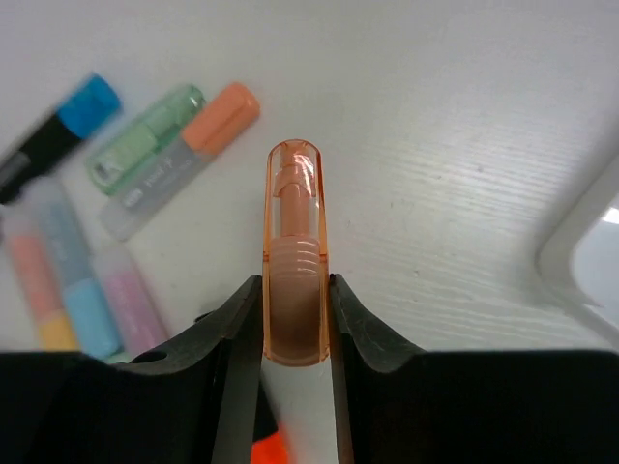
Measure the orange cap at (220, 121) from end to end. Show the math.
Real size: about 4.5 cm
Endpoints: (193, 148), (251, 93)
Size in the image = sqrt((251 - 193)^2 + (148 - 93)^2) = 80 px
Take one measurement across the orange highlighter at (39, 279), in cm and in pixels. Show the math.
Real size: about 2.1 cm
Endpoints: (21, 286), (53, 275)
Size in the image = sqrt((53 - 21)^2 + (286 - 275)^2) = 34 px
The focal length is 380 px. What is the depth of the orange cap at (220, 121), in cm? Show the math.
Distance from the camera = focal length * real size / size in the image = 380 * 4.5 / 80 = 21.4 cm
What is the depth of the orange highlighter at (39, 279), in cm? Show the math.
Distance from the camera = focal length * real size / size in the image = 380 * 2.1 / 34 = 23.5 cm
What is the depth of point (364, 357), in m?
0.070
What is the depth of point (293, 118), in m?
0.220
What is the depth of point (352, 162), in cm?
21.3
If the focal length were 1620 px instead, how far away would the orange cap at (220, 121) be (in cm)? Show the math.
Distance from the camera = focal length * real size / size in the image = 1620 * 4.5 / 80 = 91.1 cm
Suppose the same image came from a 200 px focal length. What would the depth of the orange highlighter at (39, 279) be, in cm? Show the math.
Distance from the camera = focal length * real size / size in the image = 200 * 2.1 / 34 = 12.4 cm
